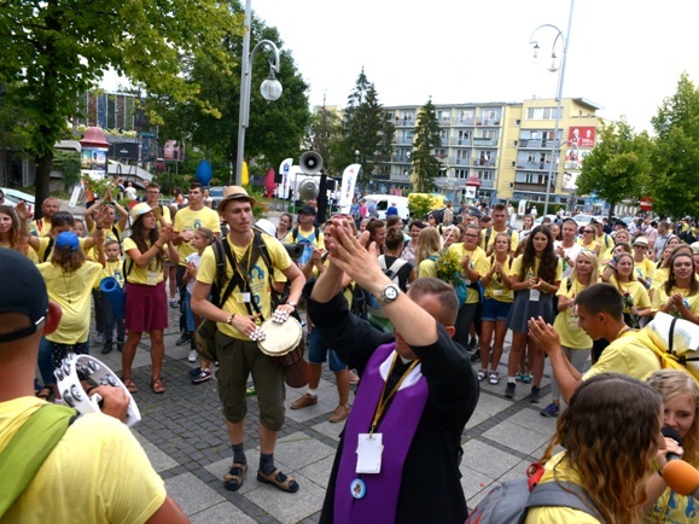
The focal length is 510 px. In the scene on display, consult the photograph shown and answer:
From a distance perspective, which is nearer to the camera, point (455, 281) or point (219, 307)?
point (219, 307)

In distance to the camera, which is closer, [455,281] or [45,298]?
[45,298]

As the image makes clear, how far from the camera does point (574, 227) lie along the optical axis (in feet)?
27.4

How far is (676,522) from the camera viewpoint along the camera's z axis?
207 cm

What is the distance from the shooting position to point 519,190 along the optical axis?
76690 mm

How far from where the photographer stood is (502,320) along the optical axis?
672 centimetres

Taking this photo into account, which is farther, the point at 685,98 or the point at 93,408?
the point at 685,98

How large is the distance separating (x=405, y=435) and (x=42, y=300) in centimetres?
135

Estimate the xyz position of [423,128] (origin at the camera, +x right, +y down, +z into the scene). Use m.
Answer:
(9.34, -16.89, 64.80)

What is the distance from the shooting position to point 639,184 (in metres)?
23.8

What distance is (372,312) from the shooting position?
5390mm

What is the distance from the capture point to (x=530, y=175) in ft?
248

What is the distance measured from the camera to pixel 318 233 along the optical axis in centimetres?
779

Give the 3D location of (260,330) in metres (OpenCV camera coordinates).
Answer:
(-0.66, 0.50, 3.79)

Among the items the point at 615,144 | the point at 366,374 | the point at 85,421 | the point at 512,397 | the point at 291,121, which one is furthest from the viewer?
the point at 291,121

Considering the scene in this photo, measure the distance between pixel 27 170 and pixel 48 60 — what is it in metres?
38.1

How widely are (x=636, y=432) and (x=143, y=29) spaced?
31.6ft

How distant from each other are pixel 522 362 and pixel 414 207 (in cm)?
2111

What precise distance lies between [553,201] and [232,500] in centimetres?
7446

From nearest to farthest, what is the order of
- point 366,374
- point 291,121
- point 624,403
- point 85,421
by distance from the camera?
1. point 85,421
2. point 624,403
3. point 366,374
4. point 291,121

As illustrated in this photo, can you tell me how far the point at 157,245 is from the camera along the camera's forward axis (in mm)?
5568

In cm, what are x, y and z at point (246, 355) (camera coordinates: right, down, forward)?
(-78, 72, 395)

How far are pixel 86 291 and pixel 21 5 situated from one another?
6.14m
